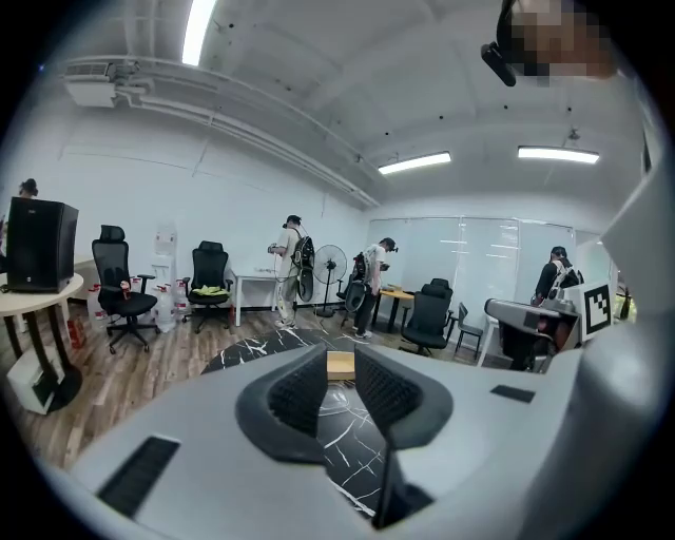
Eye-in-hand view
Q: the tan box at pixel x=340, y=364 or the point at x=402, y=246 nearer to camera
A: The tan box at pixel x=340, y=364.
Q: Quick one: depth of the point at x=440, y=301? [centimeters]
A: About 192.9 cm.
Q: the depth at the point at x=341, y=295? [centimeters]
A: About 319.9 cm.
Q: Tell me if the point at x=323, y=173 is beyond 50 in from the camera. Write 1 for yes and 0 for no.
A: 1
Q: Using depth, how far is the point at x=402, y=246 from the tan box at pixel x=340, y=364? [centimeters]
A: About 317.2 cm.
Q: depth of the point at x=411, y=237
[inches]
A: About 124.4 in.
